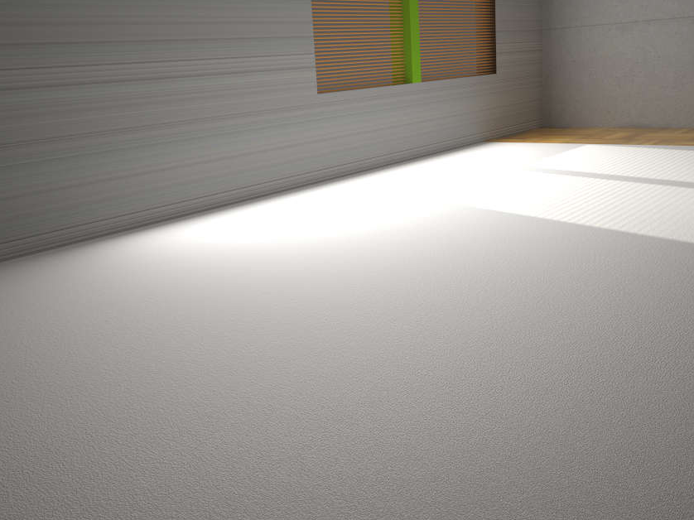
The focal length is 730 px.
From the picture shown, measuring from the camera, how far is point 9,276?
342 cm

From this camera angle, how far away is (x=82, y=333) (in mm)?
2596

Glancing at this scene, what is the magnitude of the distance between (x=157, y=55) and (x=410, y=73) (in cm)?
270

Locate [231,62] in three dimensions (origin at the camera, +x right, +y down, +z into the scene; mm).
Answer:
(-759, -1297, 4719)

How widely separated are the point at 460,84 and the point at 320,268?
4.27 metres

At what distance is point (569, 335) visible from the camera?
2331 mm

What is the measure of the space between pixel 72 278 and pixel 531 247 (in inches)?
82.6

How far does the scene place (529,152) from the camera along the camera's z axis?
6437mm

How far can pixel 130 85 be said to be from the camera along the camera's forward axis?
4.15 m

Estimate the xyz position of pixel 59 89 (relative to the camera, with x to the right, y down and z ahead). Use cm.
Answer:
(-154, -91, 381)

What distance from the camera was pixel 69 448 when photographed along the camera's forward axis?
5.91 ft

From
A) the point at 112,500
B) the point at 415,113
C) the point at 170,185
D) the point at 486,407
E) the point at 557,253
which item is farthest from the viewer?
the point at 415,113

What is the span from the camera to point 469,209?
4.28 m

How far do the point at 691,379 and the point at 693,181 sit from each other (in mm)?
3076

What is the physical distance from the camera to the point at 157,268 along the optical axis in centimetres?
339

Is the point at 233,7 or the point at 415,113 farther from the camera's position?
the point at 415,113

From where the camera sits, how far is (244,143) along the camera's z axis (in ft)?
16.1

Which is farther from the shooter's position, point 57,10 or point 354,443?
point 57,10

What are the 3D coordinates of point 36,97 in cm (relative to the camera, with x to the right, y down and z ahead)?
(-162, -85, 372)

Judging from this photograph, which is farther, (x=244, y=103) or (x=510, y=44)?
(x=510, y=44)

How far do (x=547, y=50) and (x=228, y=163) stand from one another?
4.85 m

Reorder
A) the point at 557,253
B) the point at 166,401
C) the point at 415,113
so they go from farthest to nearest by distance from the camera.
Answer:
1. the point at 415,113
2. the point at 557,253
3. the point at 166,401

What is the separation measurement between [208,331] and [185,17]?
2.59 metres
